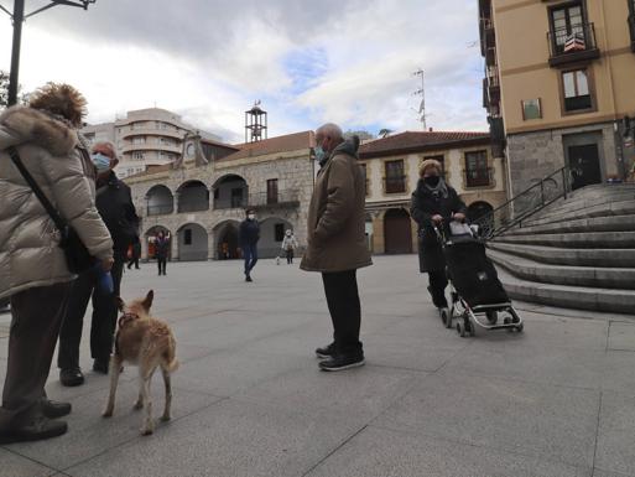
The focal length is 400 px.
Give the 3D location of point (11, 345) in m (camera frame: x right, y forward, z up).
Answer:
(-1.56, 2.01, -0.54)

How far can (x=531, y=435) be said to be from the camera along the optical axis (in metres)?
1.80

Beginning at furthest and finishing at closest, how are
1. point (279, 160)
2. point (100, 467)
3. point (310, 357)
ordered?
point (279, 160) > point (310, 357) > point (100, 467)

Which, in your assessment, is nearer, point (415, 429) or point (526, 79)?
point (415, 429)

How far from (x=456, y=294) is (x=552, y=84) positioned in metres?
17.3

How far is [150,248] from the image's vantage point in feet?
126

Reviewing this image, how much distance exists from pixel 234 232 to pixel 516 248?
30049 mm

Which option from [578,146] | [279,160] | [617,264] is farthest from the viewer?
[279,160]

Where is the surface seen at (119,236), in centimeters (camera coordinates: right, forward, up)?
(-155, 309, 2)

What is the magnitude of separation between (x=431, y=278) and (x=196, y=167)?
33.1 meters

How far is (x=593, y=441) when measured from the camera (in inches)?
67.3

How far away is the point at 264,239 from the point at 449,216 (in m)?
29.5

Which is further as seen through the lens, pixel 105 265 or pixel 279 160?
pixel 279 160

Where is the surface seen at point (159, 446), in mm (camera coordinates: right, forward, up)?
(-742, 1851, -974)

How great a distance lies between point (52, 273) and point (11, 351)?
0.44 metres

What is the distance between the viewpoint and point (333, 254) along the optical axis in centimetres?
298

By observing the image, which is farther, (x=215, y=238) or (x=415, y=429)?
(x=215, y=238)

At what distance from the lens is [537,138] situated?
56.3 ft

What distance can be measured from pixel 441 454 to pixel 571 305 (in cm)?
369

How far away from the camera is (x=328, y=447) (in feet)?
5.81

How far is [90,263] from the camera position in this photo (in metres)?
2.17

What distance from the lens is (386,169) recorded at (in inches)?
1109

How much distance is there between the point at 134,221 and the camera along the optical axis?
10.9 feet
